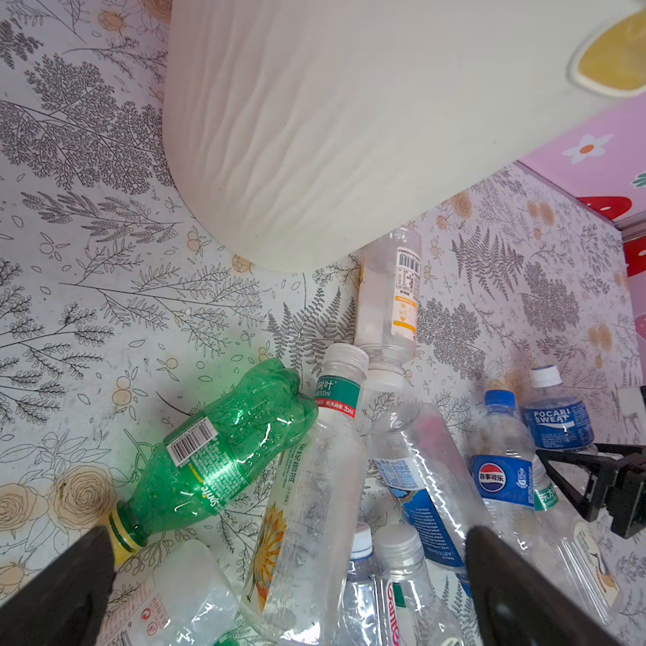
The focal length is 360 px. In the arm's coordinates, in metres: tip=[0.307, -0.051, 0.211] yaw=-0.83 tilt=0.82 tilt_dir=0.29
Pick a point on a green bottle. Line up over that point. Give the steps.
Green bottle: at (222, 447)
Going straight down, the gripper lands at: (183, 486)
Offset right in the image ≈ 0.021 m
Offset up in the image ≈ 0.021 m
Image right, in the arm's axes = (cos(yaw), sin(yaw)) = (cos(-0.83), sin(-0.83)) = (0.675, -0.738)
Image up, in the arm's axes = (-sin(yaw), cos(yaw)) = (0.738, 0.675)
Move = offset right × image right + offset up × image up = 0.021 × (0.675, -0.738) + 0.021 × (0.738, 0.675) = (0.030, -0.001) m
Target = tip + move = (0.307, -0.051) + (0.030, -0.001) = (0.337, -0.052) m
Length of the move = √(0.030² + (-0.001)²) = 0.030 m
Lined up already (within 0.02 m)? 0.030 ≥ 0.02, so no
